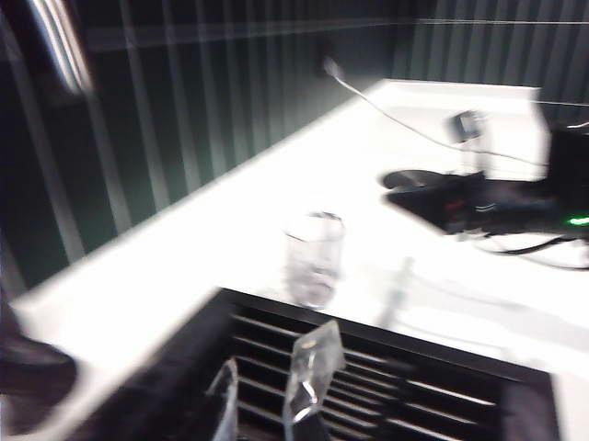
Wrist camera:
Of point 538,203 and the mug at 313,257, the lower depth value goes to point 538,203.
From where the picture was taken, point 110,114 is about 50.6 centimetres away.
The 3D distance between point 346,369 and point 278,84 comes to 63.6 centimetres.
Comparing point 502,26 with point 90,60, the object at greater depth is point 502,26.
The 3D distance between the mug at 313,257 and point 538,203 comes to 23.9 centimetres.
